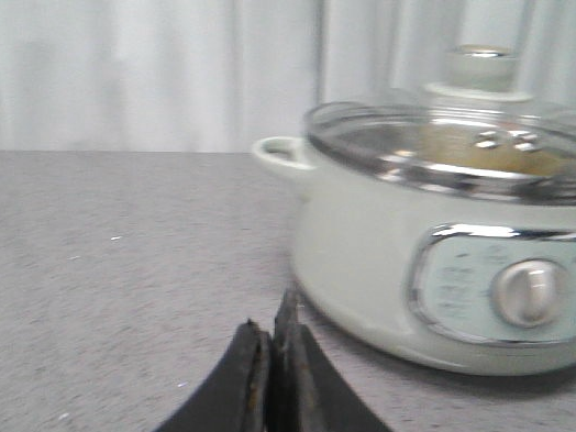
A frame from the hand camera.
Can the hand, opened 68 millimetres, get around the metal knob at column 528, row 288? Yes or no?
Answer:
Yes
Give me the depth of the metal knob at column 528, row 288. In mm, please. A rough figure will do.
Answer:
293 millimetres
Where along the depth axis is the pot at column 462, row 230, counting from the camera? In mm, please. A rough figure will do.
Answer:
297 millimetres
